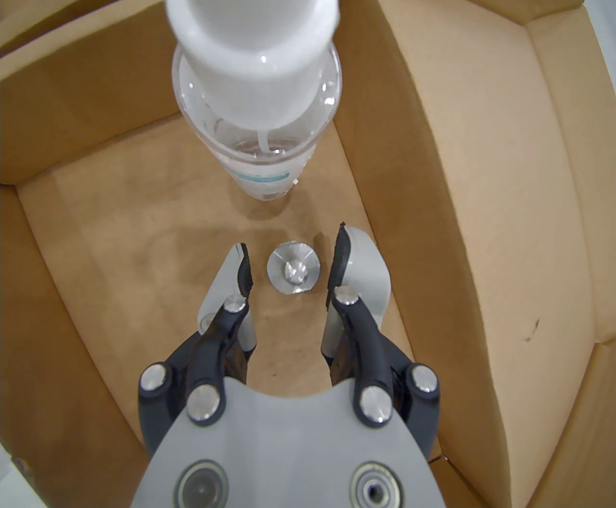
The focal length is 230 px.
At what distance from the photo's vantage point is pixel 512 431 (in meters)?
0.105

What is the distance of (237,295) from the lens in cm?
9.1

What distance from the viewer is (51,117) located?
0.099 m

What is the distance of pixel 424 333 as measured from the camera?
14.0cm

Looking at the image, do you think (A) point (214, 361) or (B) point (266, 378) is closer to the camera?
(A) point (214, 361)

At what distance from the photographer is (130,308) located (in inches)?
5.61

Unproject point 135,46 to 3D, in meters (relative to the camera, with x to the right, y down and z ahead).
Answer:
(-0.065, -0.080, 0.085)

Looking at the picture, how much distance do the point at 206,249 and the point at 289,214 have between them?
0.188ft

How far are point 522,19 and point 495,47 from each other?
0.287 feet

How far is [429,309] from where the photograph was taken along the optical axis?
0.127 metres

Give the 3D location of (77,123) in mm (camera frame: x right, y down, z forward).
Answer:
(-113, -62, 110)

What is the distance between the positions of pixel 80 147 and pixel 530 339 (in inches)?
10.91

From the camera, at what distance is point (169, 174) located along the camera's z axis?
5.48 inches

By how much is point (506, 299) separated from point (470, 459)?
4.83 inches

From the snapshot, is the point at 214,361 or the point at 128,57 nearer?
the point at 214,361

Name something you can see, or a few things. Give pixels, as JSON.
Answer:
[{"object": "clear bottle", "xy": [257, 120]}]

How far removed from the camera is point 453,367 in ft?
0.408

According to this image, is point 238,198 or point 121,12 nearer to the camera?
point 121,12
